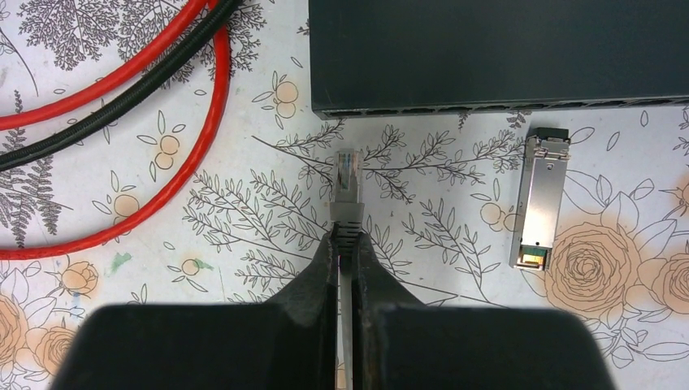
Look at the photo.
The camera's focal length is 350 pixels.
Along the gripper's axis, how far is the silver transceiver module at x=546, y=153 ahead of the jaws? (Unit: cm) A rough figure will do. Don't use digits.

two centimetres

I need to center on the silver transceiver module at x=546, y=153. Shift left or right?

right

